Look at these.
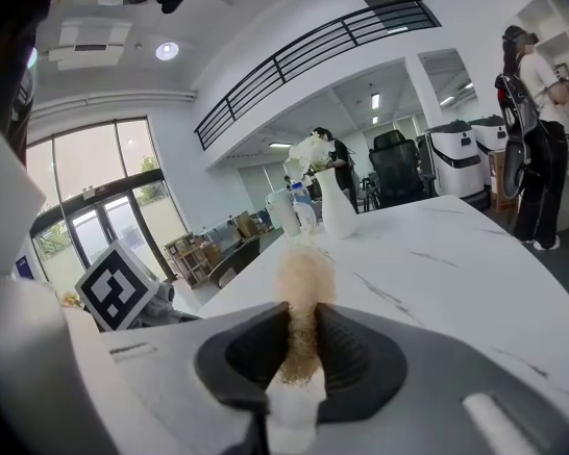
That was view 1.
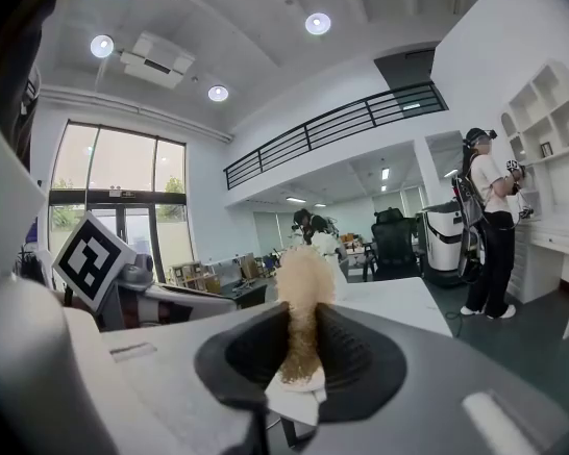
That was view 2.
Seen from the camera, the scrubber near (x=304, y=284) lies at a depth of 10 cm.
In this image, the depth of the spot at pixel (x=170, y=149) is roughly 396 cm.
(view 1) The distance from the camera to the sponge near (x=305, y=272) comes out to 10 cm.
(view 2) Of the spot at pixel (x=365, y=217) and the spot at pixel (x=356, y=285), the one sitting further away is the spot at pixel (x=365, y=217).
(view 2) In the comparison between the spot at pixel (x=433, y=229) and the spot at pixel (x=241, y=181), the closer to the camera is the spot at pixel (x=433, y=229).
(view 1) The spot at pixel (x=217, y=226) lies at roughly 406 cm from the camera.
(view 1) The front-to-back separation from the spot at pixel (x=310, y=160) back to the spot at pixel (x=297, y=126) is 352 cm.
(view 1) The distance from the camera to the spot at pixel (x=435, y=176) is 94 cm.
